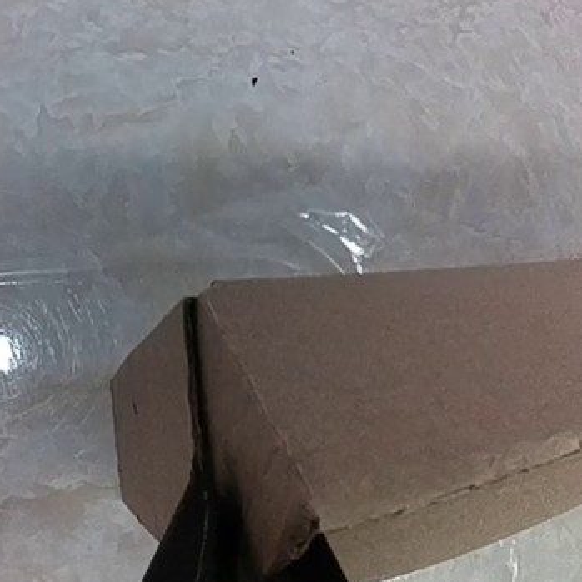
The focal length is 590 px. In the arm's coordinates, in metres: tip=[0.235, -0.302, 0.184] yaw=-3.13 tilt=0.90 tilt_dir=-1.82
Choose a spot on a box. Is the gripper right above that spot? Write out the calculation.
Box: pixel (417, 416)
Where the gripper would land: (242, 499)
Error right in the image ≈ 0.020 m
Error up in the image ≈ 0.013 m
Image right, in the arm's axes = (cos(yaw), sin(yaw)) = (cos(-3.13), sin(-3.13)) = (-1.000, -0.012)
Image up, in the arm's axes = (-sin(yaw), cos(yaw)) = (0.012, -1.000)
Move = error right × image right + error up × image up = 0.020 × (-1.000, -0.012) + 0.013 × (0.012, -1.000) = (-0.020, -0.013) m
Goal = tip + move = (0.235, -0.302) + (-0.020, -0.013) = (0.215, -0.315) m
Distance to move = √((-0.020)² + (-0.013)²) = 0.024 m
Lined up (within 0.02 m)? 0.024 ≥ 0.02, so no
